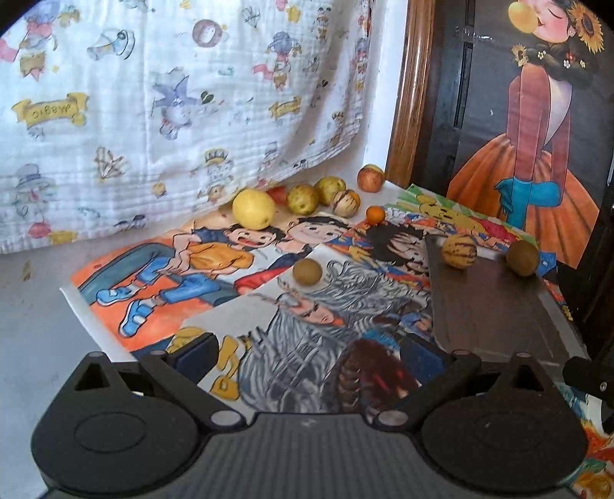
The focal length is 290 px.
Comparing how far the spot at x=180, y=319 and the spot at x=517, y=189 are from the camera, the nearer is the spot at x=180, y=319.
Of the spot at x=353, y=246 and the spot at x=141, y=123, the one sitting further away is the spot at x=353, y=246.
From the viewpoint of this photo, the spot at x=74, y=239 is 19.6 cm away.
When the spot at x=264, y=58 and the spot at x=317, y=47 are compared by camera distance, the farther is the spot at x=317, y=47.
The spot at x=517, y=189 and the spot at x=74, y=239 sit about 108.4 cm from each other.
